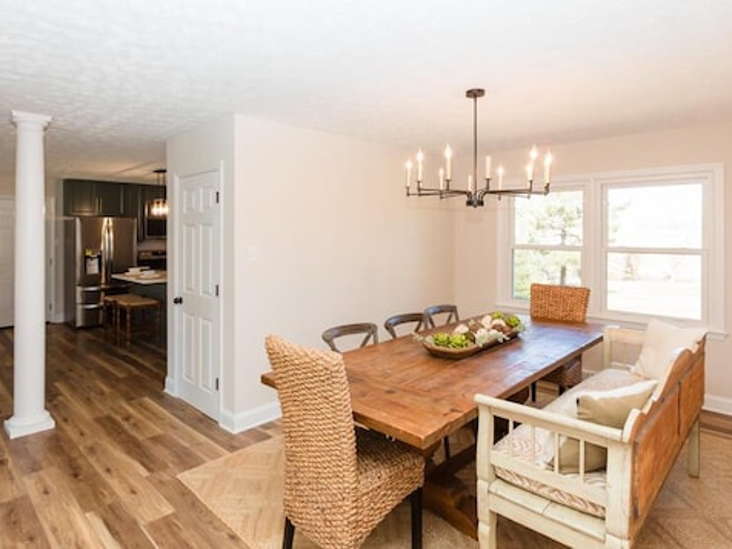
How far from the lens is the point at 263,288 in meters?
3.56

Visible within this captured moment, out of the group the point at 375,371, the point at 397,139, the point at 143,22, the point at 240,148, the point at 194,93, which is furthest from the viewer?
the point at 397,139

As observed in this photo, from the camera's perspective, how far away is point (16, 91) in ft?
8.97

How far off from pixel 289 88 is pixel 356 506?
2.25 metres

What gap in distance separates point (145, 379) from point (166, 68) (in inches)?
125

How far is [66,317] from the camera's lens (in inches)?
284

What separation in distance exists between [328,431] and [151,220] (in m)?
6.85

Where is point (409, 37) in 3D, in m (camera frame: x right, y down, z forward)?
(0.19, -1.06, 2.14)

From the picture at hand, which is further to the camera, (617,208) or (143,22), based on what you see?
(617,208)

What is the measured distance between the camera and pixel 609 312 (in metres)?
4.47

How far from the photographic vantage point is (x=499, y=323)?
311 centimetres

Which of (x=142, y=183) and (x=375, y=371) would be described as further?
(x=142, y=183)

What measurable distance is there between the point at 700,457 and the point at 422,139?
10.0ft

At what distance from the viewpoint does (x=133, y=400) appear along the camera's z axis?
155 inches

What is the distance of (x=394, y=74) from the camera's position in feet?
8.51

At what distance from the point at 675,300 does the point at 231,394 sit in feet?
12.3

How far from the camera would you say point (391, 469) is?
1.96m

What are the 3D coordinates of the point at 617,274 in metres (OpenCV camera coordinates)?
(2.28, 0.00, 4.44)

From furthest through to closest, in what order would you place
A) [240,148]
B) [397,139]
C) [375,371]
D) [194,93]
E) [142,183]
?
[142,183]
[397,139]
[240,148]
[194,93]
[375,371]

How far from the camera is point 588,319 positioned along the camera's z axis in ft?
14.9

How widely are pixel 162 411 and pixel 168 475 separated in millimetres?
1106

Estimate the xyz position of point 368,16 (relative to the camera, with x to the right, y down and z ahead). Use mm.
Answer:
(6, -1042, 1920)

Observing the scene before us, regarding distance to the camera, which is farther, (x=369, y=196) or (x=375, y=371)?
(x=369, y=196)
